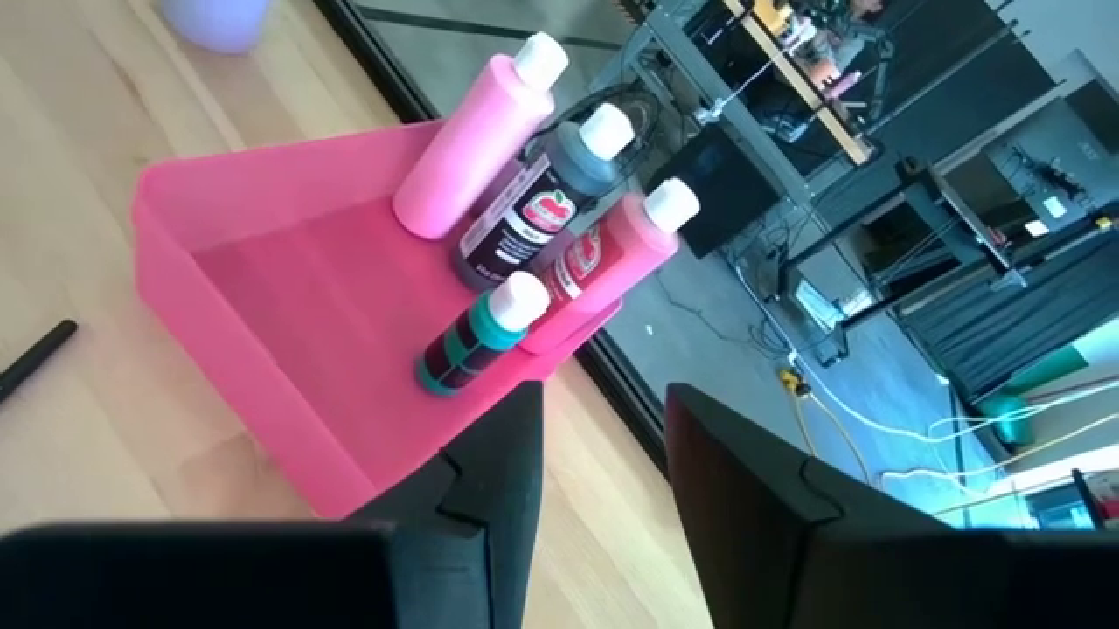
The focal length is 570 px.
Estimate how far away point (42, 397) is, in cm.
23.2
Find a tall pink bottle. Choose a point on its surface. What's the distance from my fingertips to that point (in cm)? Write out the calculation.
Where the fingertips would meet: pixel (612, 406), depth ≈ 10.9 cm
Tall pink bottle: pixel (507, 105), depth ≈ 34.3 cm
Ahead = object depth − fingertip depth = 34.3 − 10.9 = 23.4 cm
Right of the fingertips ≈ -4.0 cm
Down from the fingertips ≈ -14.2 cm
Straight-line distance = √(ahead² + right² + down²) = √(23.4² + (-4.0)² + (-14.2)²) = 27.7 cm
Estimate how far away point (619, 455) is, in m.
0.434
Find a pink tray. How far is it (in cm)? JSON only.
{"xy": [301, 296], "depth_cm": 33.4}
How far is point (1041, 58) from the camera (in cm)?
387.5
